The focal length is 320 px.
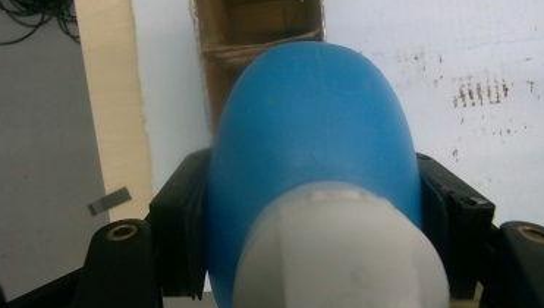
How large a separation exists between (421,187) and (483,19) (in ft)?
1.423

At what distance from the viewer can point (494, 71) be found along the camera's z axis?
412 millimetres

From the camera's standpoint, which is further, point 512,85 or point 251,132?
point 512,85

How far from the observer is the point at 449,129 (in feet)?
1.386

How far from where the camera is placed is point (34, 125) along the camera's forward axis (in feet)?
3.752

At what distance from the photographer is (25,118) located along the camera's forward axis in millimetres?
1143

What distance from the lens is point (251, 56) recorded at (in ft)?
1.038

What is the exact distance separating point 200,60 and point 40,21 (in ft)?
3.894

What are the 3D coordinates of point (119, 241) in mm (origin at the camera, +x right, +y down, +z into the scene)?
(-33, 19, 69)

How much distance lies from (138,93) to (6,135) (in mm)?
1044

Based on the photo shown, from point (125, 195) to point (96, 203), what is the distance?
2.55 inches

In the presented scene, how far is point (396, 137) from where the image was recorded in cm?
8.6

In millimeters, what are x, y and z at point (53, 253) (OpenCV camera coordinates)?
(-816, 370, 1192)

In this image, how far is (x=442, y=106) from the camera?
1.377ft

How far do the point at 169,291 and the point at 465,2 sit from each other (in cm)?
48.6

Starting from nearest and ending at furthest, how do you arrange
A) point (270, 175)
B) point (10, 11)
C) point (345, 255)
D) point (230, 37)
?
point (345, 255) → point (270, 175) → point (230, 37) → point (10, 11)

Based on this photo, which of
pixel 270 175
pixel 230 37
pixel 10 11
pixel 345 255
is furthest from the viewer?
pixel 10 11

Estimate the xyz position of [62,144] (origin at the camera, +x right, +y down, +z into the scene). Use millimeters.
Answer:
(-754, -34, 1143)

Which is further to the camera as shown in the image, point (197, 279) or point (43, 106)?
point (43, 106)

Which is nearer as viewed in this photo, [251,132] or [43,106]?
[251,132]

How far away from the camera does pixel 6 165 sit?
1.165 metres

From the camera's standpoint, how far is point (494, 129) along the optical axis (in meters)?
0.420

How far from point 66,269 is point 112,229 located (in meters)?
1.404
